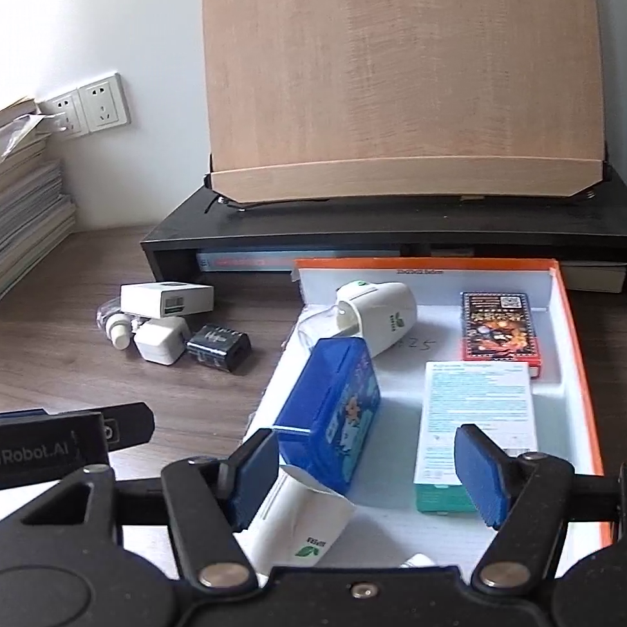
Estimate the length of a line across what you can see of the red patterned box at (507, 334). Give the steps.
Physical size ≈ 5.6 cm
Opposite edges: (462, 334), (535, 334)
Size in the image = 535 − 462 = 73 px
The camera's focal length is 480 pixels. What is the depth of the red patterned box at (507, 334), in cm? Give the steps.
Depth = focal length × physical size / size in the image = 480 × 5.6 / 73 = 36.8 cm
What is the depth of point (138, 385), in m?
0.391
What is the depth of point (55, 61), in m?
0.554
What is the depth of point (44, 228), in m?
0.648
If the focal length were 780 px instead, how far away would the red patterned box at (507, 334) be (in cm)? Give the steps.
Depth = focal length × physical size / size in the image = 780 × 5.6 / 73 = 59.8 cm
